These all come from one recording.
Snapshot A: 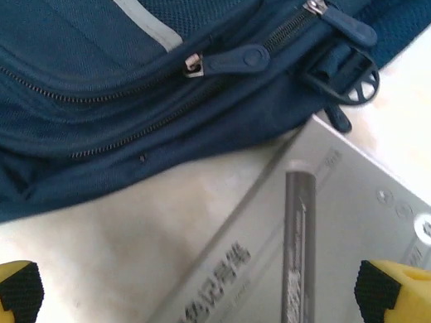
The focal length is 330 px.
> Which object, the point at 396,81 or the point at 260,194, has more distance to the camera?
The point at 396,81
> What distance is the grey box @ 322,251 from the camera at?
140 mm
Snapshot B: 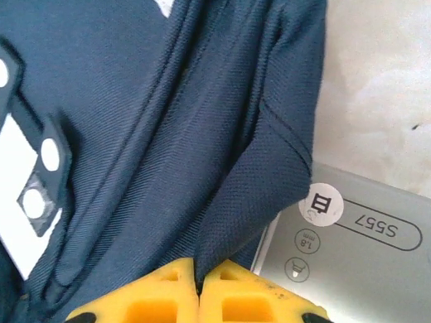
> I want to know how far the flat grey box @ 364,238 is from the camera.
136 mm
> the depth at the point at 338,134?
141 mm
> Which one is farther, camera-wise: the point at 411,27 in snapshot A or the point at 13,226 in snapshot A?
The point at 411,27 in snapshot A
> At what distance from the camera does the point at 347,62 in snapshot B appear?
140 mm
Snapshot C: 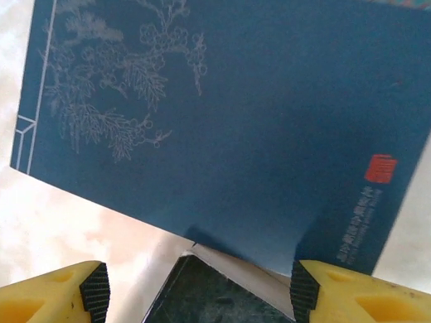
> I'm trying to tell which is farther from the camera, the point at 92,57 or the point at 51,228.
The point at 51,228
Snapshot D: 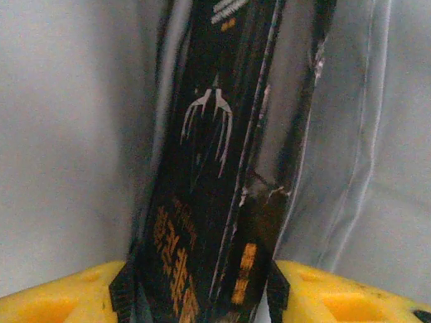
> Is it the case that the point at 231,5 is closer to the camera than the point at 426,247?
Yes
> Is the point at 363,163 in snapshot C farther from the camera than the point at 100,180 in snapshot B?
No
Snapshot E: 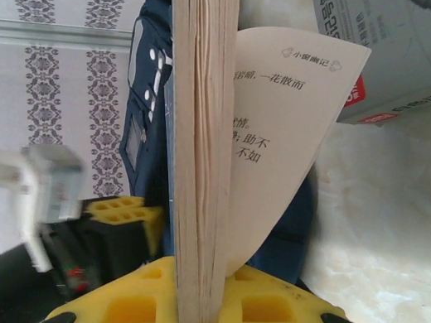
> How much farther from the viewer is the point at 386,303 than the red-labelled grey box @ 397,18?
55 mm
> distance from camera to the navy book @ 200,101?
60 mm
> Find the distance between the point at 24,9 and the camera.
630 mm
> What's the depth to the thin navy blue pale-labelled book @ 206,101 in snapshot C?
95 mm
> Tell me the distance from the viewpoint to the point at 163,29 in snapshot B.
114 mm
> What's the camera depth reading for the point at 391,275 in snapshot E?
190 mm
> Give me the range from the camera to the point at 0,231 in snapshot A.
152 mm
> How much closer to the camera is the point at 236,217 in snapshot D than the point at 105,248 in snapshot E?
142 mm
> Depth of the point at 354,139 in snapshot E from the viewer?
208 mm
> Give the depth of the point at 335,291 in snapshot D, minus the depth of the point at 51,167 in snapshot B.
-76 mm
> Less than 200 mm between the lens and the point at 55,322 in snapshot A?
Yes
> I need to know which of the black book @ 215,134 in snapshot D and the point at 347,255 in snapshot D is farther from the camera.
The point at 347,255 in snapshot D
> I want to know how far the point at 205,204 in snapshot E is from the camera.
63 mm
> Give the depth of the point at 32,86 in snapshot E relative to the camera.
707 mm
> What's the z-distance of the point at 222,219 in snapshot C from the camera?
99 mm
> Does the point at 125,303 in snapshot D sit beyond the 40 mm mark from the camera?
Yes
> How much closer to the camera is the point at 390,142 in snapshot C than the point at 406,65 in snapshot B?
47 mm
